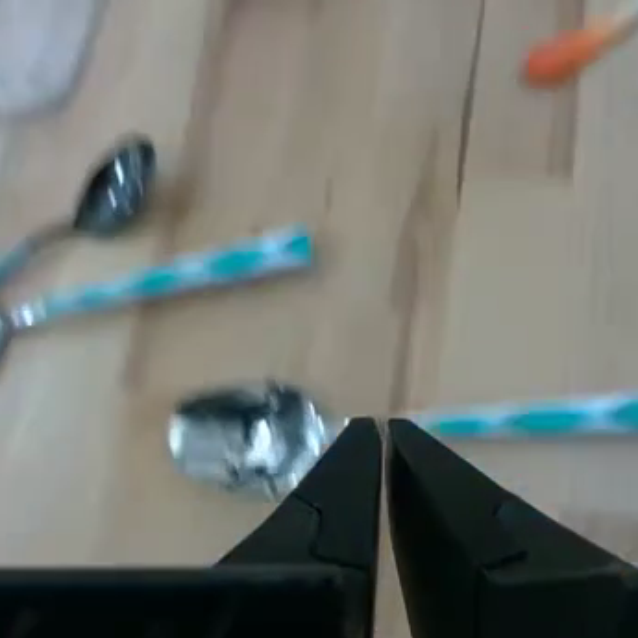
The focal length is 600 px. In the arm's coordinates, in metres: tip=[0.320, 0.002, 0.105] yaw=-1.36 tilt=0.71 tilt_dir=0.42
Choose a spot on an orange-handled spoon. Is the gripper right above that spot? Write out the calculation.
Orange-handled spoon: pixel (566, 54)
Going straight down, the gripper lands at: (415, 495)
Offset right in the image ~ 0.076 m
Offset up in the image ~ 0.182 m
Image right, in the arm's axes = (cos(yaw), sin(yaw)) = (cos(-1.36), sin(-1.36)) = (0.209, -0.978)
Image up, in the arm's axes = (-sin(yaw), cos(yaw)) = (0.978, 0.209)
Move = offset right * image right + offset up * image up = 0.076 * (0.209, -0.978) + 0.182 * (0.978, 0.209) = (0.194, -0.036) m
New position = tip + move = (0.320, 0.002) + (0.194, -0.036) = (0.514, -0.034) m
Distance to move = sqrt(0.194**2 + (-0.036)**2) = 0.197 m
Lined up (within 0.02 m)? 0.197 >= 0.02, so no
